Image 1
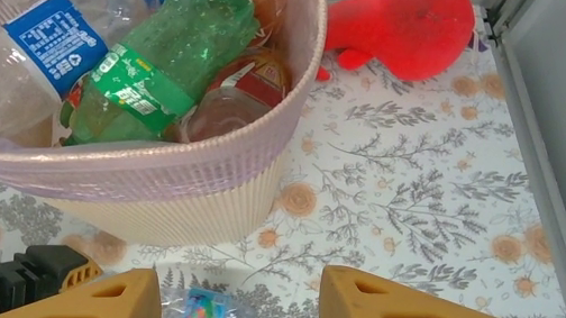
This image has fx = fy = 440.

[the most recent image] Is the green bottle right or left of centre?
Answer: left
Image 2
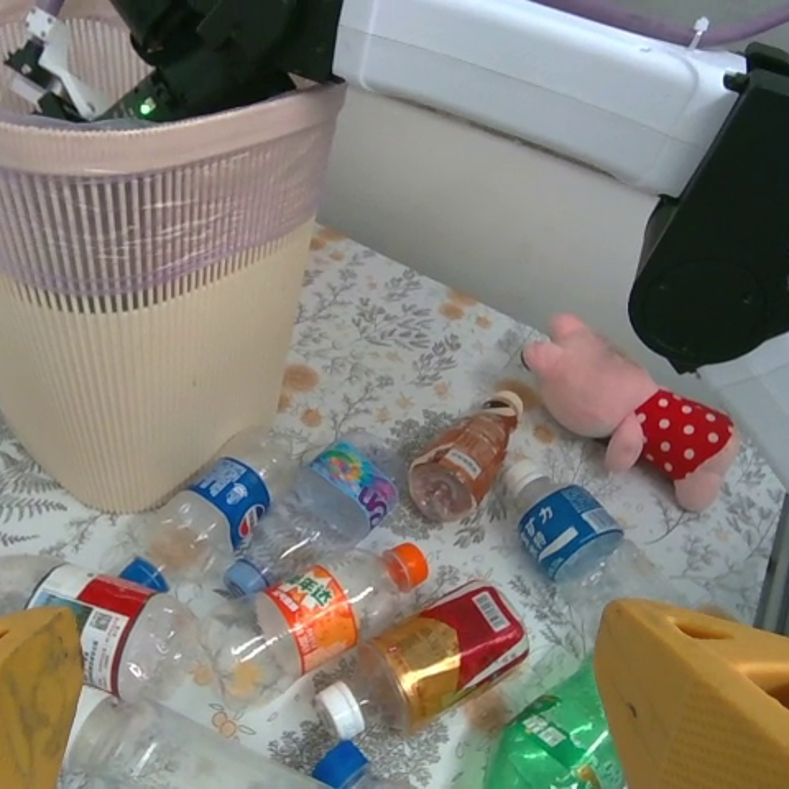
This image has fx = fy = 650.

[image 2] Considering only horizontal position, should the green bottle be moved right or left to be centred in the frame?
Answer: left
